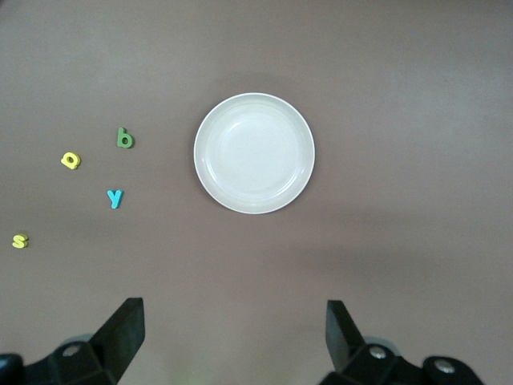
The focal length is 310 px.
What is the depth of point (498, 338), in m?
0.614
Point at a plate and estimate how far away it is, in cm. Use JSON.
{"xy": [253, 144], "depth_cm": 52.6}
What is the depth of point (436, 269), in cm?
58.1
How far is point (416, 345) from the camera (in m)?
0.614
